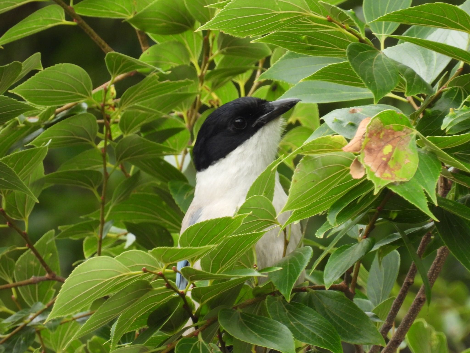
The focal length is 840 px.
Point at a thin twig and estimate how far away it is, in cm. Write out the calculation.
Location: (104, 175)
Opposite edges: (100, 254), (106, 86)
Size in the image = √((106 − 100)² + (254 − 86)²) = 168 px
Physical size ≈ 9.3 cm
Depth = focal length × physical size / size in the image = 840 × 9.3 / 168 = 46.5 cm
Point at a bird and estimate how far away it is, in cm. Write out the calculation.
Location: (238, 170)
Opposite edges: (183, 288), (247, 96)
Size in the image = √((247 − 183)² + (288 − 96)²) = 202 px
Physical size ≈ 12.8 cm
Depth = focal length × physical size / size in the image = 840 × 12.8 / 202 = 53.2 cm
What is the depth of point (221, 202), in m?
0.512
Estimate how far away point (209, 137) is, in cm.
54.4
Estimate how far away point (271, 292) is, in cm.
37.3
